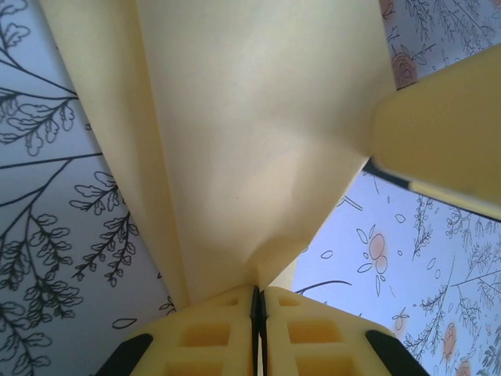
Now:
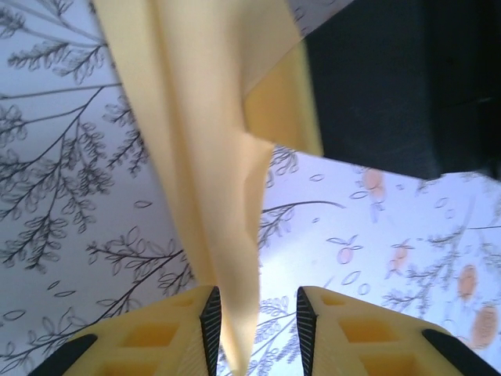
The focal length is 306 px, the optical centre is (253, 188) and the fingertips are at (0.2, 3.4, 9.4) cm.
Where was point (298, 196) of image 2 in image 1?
[310, 278]
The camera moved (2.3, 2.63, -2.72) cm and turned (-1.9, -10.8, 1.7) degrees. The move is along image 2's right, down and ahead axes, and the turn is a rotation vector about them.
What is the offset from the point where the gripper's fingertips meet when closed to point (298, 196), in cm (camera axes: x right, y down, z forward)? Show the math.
Same point in image 1: (310, 278)
Lens distortion: small
Without the rotation = (310, 278) rotated by (1.9, 10.8, -1.7) degrees = (374, 269)
Shift in x = 374 - 298 = 76 px
Pixels from centre = 374 - 253 = 121 px
Depth = (focal length * move right - pixels from centre * move ahead) / shift = (306 * 2.3 - 121 * (-2.72)) / 76 = (703.8 - (-329.12)) / 76 = 1032.92 / 76 = 13.6 cm
Right of the camera = (x - centre x) * depth / focal length = (298 - 253) * 13.6 / 306 = 2.0 cm
Down from the camera = (y - centre y) * depth / focal length = (196 - 188) * 13.6 / 306 = 0.4 cm
From the fingertips = (right, down, depth) - fingertips = (2.0, 0.4, 13.6) - (0.2, 3.4, 9.4) = (1.8, -3.0, 4.2) cm
Is that point where the fingertips would close? no
